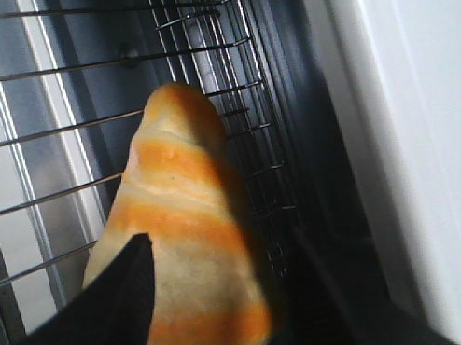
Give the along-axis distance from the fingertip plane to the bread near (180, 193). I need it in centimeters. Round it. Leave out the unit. 5
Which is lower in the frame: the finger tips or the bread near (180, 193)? the finger tips
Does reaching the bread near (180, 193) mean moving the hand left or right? left
